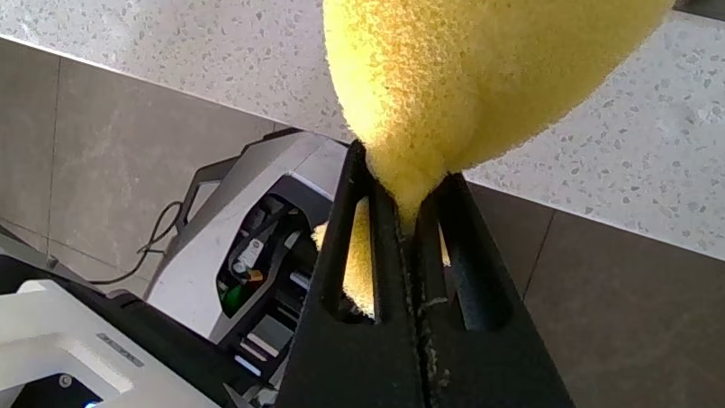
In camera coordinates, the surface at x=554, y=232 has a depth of 1.17 m.
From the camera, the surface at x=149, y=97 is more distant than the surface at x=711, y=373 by 0.27 m.
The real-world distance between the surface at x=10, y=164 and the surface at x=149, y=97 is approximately 0.52 m.
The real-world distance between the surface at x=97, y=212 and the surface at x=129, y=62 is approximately 1.34 m.
